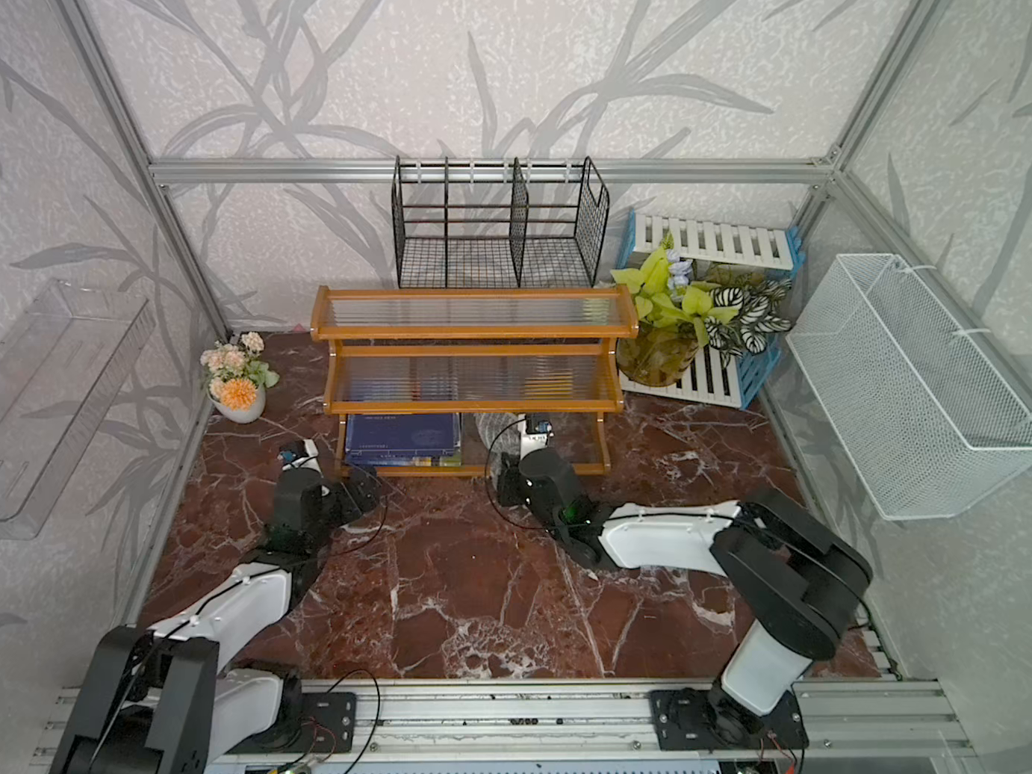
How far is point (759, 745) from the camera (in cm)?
73.0
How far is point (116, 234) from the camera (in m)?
0.91
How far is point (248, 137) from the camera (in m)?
0.93
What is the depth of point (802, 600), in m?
0.46
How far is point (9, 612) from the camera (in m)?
0.70
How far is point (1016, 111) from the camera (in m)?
0.68
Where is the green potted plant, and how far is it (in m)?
(673, 317), 0.928 m
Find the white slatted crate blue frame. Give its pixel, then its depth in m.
(712, 249), 0.987 m
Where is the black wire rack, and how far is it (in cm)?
(458, 223), 106.3 cm
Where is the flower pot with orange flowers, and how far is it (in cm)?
(237, 382), 99.3 cm
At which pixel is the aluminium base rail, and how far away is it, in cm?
(886, 715), 77.1 cm
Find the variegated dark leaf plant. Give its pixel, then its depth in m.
(755, 297), 0.913 m
